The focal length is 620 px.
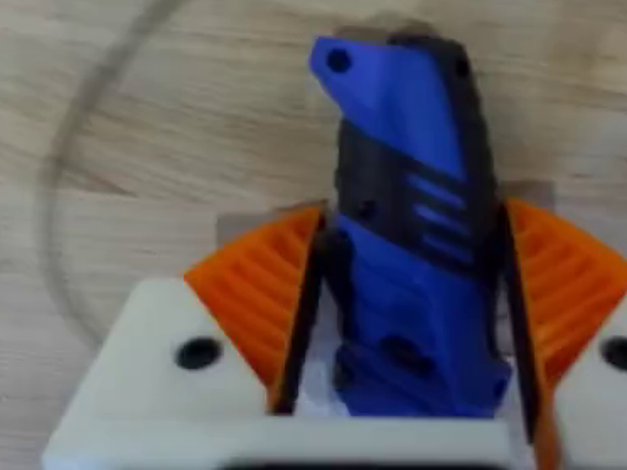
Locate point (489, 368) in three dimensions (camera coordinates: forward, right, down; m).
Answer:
(0.188, 0.054, 0.041)

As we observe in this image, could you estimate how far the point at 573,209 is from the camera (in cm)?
20.2

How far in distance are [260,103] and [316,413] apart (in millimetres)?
110

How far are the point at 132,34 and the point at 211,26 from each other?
24mm

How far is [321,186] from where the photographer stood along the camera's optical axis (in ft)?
0.673

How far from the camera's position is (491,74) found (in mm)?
191

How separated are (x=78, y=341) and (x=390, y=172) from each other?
0.409 feet

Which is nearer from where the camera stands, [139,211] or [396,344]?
[396,344]

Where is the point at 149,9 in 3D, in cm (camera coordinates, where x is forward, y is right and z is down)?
(19.2, -5.0, -6.9)

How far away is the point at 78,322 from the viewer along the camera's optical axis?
0.224 m

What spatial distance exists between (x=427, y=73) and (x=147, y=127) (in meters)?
0.091

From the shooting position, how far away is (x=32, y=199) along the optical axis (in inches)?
8.36

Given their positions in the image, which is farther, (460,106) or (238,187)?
(238,187)

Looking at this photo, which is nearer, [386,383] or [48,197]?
[386,383]

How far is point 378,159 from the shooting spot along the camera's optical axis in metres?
0.180

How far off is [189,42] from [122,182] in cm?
5.0

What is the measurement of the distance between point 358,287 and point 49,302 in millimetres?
107

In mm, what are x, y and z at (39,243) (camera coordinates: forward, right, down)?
(216, -89, 2)

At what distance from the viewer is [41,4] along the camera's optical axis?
0.637ft

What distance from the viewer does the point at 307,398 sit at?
22.3 cm

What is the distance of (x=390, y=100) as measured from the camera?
178mm
